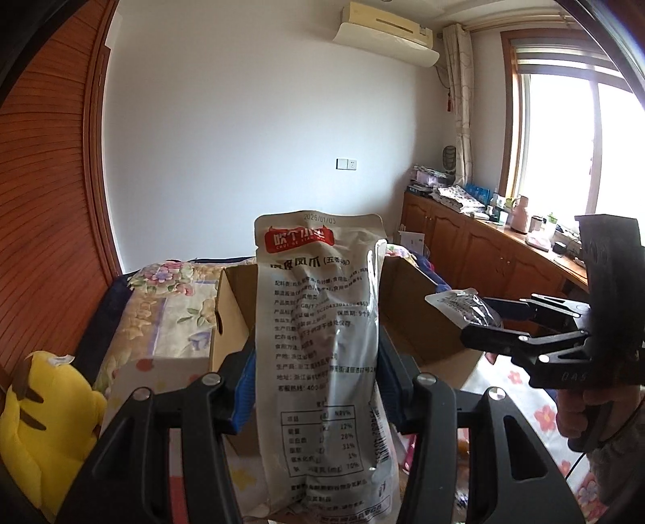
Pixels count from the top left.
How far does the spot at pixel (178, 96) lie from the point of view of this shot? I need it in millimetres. About 1200 mm.
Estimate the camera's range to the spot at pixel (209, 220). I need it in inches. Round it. Estimated at 68 in.
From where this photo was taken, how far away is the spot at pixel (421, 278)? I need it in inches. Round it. Looks like 15 in.
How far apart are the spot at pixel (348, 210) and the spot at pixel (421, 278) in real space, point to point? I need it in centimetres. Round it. It comes to 171 cm.
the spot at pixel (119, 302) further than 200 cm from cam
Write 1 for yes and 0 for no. 0
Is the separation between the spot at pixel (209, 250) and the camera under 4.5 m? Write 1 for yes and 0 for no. 1
